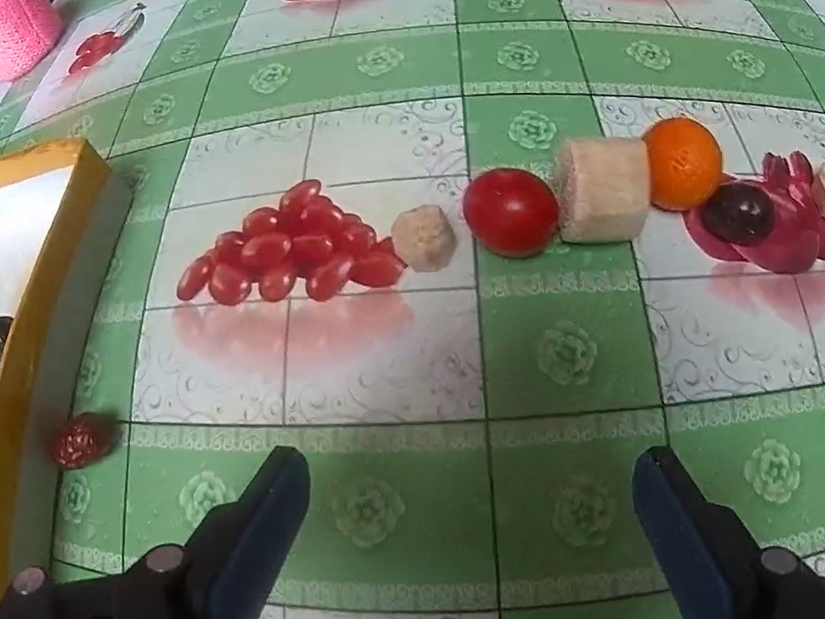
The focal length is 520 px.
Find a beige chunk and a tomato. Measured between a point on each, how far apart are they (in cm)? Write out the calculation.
Beige chunk: at (601, 176), depth ≈ 15.7 cm
Tomato: at (507, 203), depth ≈ 16.2 cm
Difference in the image plane ≈ 3.1 cm
Depth difference = 16.2 − 15.7 = 0.5 cm
Straight-line distance = √(difference in the image plane² + depth difference²) = √(3.1² + 0.5²) = 3.1 cm
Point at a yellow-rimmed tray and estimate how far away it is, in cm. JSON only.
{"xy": [34, 219], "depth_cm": 20.6}
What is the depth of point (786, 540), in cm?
13.7
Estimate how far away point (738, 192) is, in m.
0.168
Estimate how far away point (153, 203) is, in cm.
20.4
